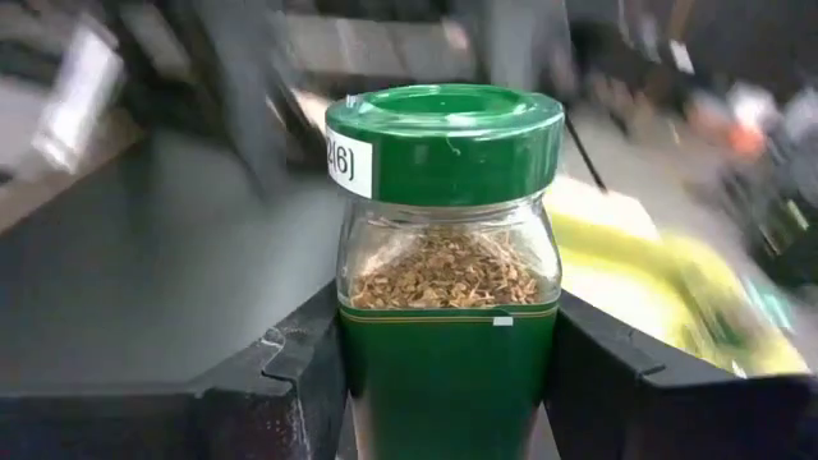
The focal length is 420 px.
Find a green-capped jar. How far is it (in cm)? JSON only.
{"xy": [441, 148], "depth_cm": 6.6}
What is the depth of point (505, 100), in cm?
8.4
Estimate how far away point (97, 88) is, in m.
0.421
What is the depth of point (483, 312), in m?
0.074
